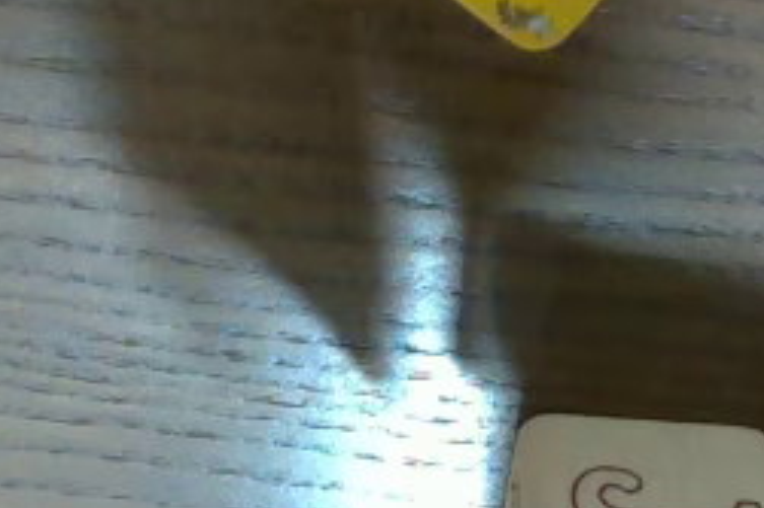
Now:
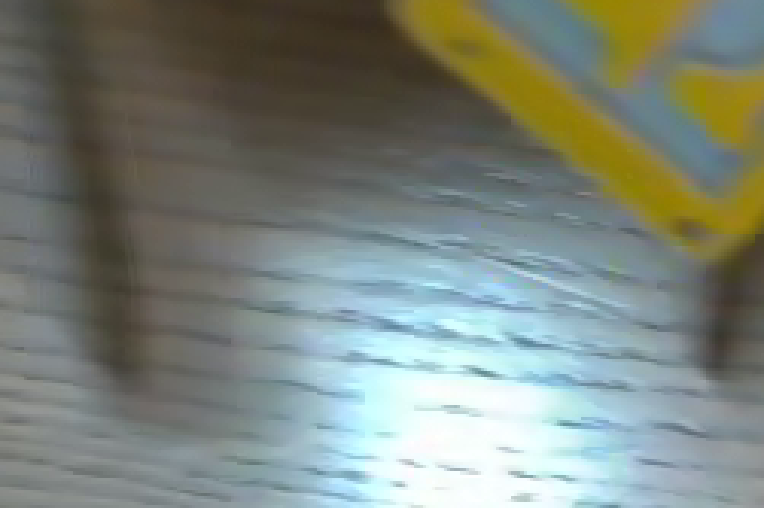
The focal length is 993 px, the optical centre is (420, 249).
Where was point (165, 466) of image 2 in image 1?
[34, 349]
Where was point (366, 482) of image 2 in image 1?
[248, 363]
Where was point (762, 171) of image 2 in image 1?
out of view
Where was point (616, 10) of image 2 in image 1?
out of view
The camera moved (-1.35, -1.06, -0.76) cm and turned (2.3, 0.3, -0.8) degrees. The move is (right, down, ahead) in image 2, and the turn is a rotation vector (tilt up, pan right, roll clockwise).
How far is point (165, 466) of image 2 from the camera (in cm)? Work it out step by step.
In image 1: (34, 349)
Lens distortion: small
With the camera's turn undone = (34, 349) rotated by (-2.3, -0.3, 0.8) degrees = (24, 384)
Disparity in x = 24 - 165 = -141 px
Pixels from centre = 24 - 420 = -396 px
Depth = (focal length · move right - pixels from centre · move ahead) / disparity = (993 · (-1.35) - (-396) · (-0.76)) / (-141) = (-1340.55 - 300.96) / (-141) = -1641.51 / (-141) = 11.6 cm
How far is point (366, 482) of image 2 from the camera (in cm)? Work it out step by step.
In image 1: (248, 363)
Lens distortion: small
With the camera's turn undone = (248, 363) rotated by (-2.3, -0.3, 0.8) degrees = (240, 401)
Disparity in x = 240 - 366 = -126 px
Pixels from centre = 240 - 420 = -180 px
Depth = (focal length · move right - pixels from centre · move ahead) / disparity = (993 · (-1.35) - (-180) · (-0.76)) / (-126) = (-1340.55 - 136.8) / (-126) = -1477.35 / (-126) = 11.7 cm
